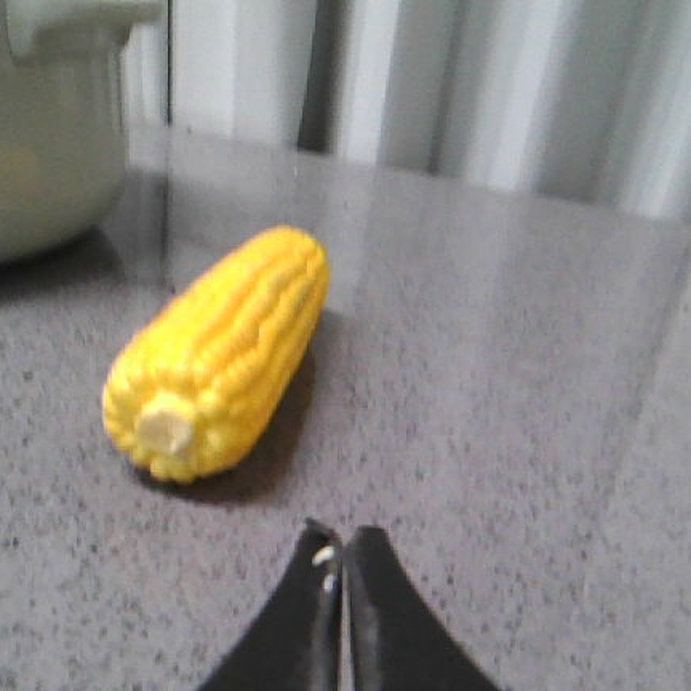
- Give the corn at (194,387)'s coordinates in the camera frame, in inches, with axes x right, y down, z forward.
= (-1.7, 0.2, 8.8)
